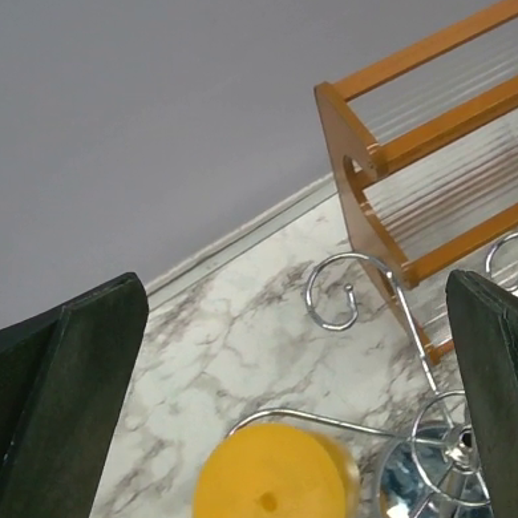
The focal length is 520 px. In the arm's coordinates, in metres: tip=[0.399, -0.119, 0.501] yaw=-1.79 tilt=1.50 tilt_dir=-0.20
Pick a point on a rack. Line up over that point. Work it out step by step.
Rack: at (417, 145)
Going straight down, the gripper lands at: (389, 501)
Offset right in the image ≈ 0.057 m
Offset up in the image ≈ 0.215 m
Image right, in the arm's axes = (cos(yaw), sin(yaw)) = (cos(-1.79), sin(-1.79)) = (-0.217, -0.976)
Image up, in the arm's axes = (-sin(yaw), cos(yaw)) = (0.976, -0.217)
Move = offset right · image right + offset up · image up = 0.057 · (-0.217, -0.976) + 0.215 · (0.976, -0.217) = (0.197, -0.102) m
New position = tip + move = (0.399, -0.119) + (0.197, -0.102) = (0.596, -0.221) m
Distance to move = √(0.197² + (-0.102)²) = 0.222 m
Lined up to begin with (within 0.02 m)? 0.222 ≥ 0.02, so no
